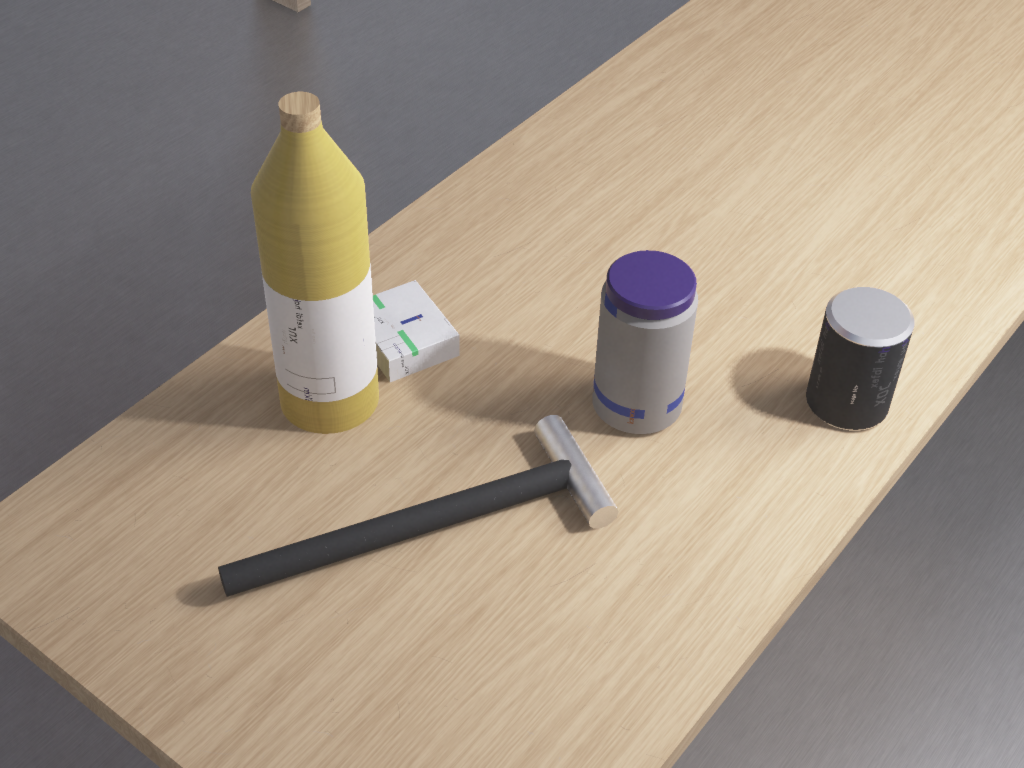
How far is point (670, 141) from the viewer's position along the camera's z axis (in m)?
1.545

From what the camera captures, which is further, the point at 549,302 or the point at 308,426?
the point at 549,302

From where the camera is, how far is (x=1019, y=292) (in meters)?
1.379

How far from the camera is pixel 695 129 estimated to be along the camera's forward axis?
1562 millimetres

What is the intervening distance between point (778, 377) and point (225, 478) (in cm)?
50.2

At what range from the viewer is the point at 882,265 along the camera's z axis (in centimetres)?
140.4

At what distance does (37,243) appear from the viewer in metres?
2.563

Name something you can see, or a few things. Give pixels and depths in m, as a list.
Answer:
- can [859, 357]: 1.178 m
- box [411, 332]: 1.281 m

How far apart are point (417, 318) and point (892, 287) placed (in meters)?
0.468

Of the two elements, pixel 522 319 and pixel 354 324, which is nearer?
pixel 354 324

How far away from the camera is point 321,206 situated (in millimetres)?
1063

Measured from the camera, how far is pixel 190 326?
2416 mm

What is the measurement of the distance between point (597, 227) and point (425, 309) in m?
0.232

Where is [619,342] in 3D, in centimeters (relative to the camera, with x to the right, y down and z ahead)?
(8.8, -3.4, 116.2)

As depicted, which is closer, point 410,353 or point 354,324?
point 354,324

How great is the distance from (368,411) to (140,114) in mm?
1823

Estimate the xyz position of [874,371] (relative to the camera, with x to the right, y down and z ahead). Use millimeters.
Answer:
(305, -11, 1187)

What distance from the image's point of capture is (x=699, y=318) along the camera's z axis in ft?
4.407
